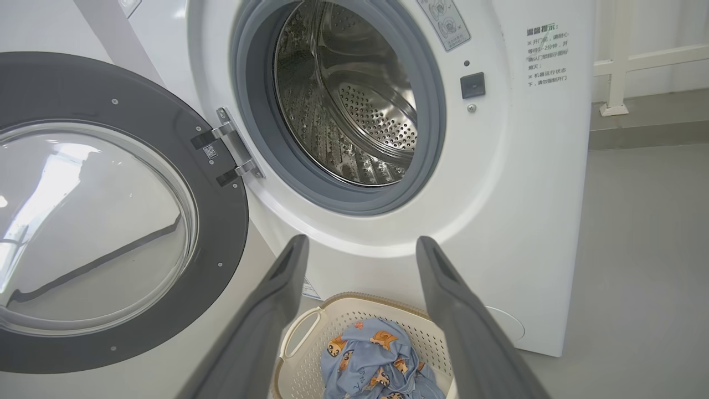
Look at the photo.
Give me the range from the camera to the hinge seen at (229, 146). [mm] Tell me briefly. Looks like 469 millimetres.
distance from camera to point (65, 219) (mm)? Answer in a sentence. Its depth is about 372 millimetres.
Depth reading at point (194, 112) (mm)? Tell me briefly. Roughly 423 millimetres from the viewpoint.
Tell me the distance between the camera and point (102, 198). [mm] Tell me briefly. 389 millimetres.
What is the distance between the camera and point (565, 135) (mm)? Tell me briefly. Roughly 237 millimetres.
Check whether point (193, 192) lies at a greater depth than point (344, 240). No.
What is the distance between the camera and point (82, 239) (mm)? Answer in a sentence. The depth is 389 millimetres.
